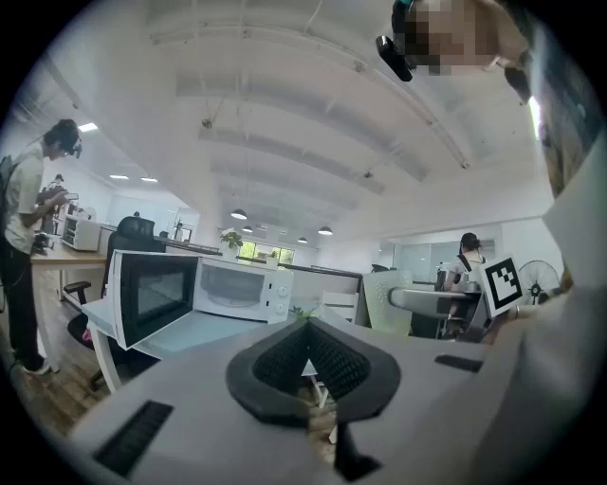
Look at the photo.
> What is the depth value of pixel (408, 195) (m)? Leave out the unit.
3.48
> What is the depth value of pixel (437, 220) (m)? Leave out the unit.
2.81
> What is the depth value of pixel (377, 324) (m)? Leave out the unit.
0.19
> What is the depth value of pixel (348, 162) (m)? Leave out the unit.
3.21
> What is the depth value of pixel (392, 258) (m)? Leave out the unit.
4.66
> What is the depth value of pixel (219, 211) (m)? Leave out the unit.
5.40
